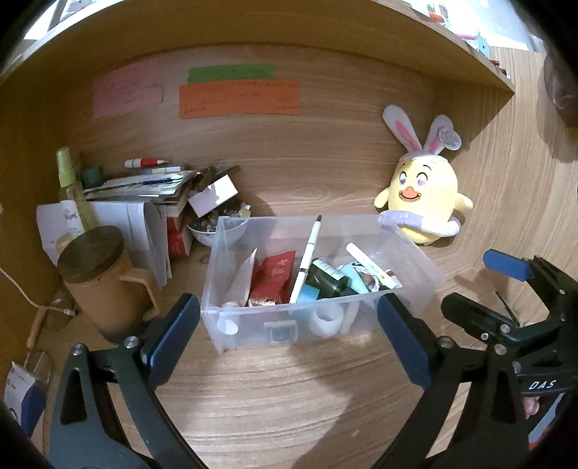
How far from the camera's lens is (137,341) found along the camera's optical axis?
63 mm

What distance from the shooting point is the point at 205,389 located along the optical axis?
6.52 inches

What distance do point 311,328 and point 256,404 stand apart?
0.312 ft

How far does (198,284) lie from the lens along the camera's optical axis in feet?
0.960

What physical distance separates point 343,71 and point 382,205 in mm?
289

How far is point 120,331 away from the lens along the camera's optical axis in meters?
0.175

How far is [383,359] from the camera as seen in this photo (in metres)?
0.202

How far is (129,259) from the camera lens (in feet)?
0.624

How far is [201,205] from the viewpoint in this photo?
314mm

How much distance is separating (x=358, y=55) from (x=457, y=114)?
239 millimetres

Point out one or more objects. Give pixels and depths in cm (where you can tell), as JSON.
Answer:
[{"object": "red packet", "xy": [277, 274], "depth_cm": 28.4}, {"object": "brown lidded mug", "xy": [104, 285], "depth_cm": 15.0}, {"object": "green spray bottle", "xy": [70, 180]}, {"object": "white tube", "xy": [364, 259], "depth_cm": 31.7}, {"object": "clear plastic box", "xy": [253, 324]}, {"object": "dark bottle", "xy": [330, 279], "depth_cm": 25.3}]

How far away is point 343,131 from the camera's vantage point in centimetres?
38.1

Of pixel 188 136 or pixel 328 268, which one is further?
pixel 188 136

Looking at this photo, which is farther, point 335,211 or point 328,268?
point 335,211

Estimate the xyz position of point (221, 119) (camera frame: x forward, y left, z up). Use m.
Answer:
(0.325, 0.113, 0.191)

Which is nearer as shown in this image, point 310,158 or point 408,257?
point 408,257

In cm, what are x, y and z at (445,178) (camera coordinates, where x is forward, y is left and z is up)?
(31.7, -28.1, 10.0)

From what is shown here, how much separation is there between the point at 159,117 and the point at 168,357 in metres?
0.374
